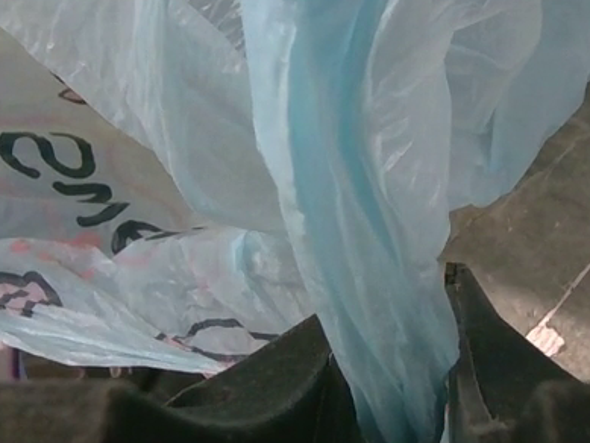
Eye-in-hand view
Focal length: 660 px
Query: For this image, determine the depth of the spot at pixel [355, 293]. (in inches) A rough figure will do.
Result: 4 inches
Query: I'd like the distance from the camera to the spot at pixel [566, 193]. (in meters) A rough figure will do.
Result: 0.23 meters
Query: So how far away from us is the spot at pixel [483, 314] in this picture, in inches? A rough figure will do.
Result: 4 inches
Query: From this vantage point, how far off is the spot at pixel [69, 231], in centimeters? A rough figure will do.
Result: 23 centimeters
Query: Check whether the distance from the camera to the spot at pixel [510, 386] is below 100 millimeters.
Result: yep
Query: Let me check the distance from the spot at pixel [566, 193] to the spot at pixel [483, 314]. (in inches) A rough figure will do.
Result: 6 inches
